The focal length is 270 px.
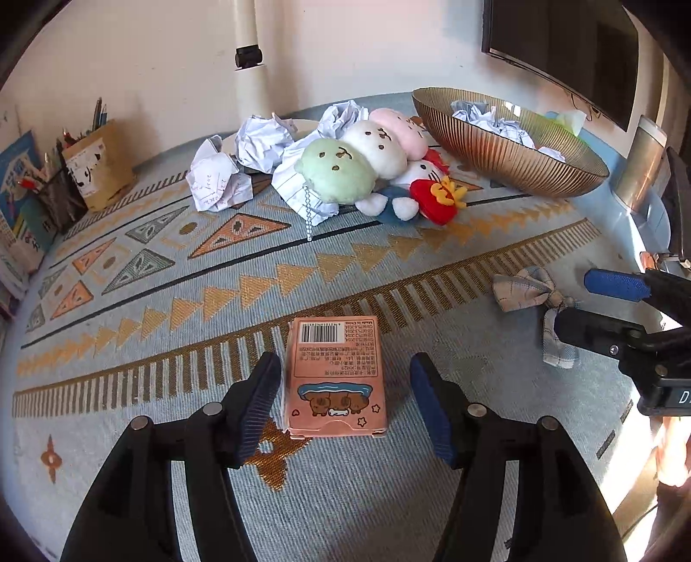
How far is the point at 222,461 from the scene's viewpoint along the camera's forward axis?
0.056 meters

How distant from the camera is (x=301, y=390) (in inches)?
4.13

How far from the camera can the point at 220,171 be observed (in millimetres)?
184

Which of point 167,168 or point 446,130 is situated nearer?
point 446,130

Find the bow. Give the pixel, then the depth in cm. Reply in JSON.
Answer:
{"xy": [534, 298], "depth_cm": 13.7}

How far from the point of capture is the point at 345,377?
0.356 ft

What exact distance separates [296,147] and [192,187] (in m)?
0.098

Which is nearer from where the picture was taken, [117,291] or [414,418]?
[414,418]

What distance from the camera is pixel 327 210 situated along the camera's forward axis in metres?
0.195

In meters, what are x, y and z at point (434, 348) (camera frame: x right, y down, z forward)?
(0.050, 0.033, 0.137)

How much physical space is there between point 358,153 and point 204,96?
1.073 feet

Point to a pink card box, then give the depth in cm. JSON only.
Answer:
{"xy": [336, 375], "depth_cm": 10.9}

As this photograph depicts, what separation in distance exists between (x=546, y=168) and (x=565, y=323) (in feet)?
0.479

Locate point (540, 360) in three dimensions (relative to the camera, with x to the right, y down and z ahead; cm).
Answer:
(12.2, 4.4, 12.6)

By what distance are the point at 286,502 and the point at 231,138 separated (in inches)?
15.56

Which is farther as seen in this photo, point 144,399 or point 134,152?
point 134,152

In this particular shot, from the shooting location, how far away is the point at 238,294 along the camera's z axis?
6.42 inches

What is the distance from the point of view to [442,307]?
0.502 feet

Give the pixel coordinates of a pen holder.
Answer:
(99, 164)

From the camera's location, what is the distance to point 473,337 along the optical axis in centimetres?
13.9
